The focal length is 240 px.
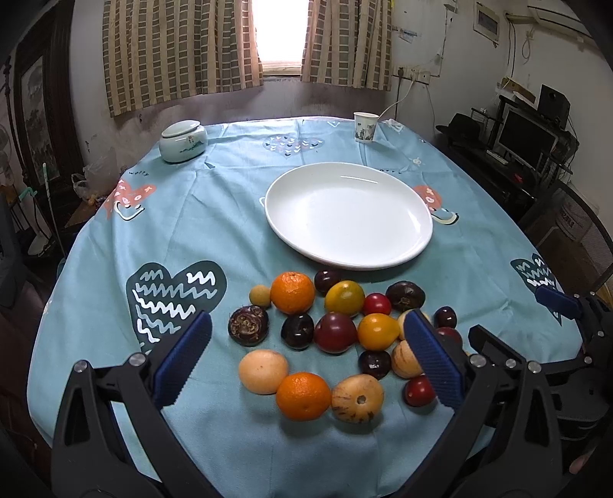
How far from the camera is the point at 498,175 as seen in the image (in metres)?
0.840

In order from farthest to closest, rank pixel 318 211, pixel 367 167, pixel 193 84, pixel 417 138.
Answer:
pixel 193 84
pixel 417 138
pixel 367 167
pixel 318 211

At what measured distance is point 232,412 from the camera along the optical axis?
6.48 inches

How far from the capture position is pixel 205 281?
272mm

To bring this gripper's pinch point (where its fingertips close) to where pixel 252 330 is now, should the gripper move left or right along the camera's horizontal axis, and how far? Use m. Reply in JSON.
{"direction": "left", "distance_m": 0.052}

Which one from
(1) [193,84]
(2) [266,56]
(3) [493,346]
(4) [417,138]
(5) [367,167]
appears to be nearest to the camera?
(3) [493,346]

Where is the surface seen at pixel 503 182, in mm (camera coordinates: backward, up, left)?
(-816, 293, -958)

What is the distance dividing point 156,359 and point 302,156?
1.745 feet

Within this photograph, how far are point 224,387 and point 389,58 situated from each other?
1353 mm

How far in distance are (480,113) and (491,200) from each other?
1.143 meters

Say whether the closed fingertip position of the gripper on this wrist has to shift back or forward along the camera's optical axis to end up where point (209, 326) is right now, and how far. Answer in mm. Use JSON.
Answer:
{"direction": "back", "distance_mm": 25}

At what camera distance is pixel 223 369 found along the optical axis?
0.642ft

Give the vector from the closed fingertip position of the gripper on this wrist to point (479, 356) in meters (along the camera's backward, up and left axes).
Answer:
(0.068, -0.008, -0.065)

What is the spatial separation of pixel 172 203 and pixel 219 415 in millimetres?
364

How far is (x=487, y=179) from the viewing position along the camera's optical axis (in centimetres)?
87.6

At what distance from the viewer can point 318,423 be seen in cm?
16.2

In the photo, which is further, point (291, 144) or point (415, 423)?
point (291, 144)

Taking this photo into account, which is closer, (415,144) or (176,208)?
(176,208)

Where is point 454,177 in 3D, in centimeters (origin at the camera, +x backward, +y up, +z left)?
(-47.0, 15.7, -35.8)

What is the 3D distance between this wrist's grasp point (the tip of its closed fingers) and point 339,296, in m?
0.107

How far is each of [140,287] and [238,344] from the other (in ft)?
0.544

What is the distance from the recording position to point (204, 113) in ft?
3.450

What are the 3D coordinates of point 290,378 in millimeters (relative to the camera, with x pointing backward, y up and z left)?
(-168, -110, 13)

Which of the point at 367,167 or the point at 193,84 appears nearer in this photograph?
the point at 367,167

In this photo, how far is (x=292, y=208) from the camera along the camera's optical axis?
36.9 cm

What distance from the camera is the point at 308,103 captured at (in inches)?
43.67

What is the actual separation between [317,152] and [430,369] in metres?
0.553
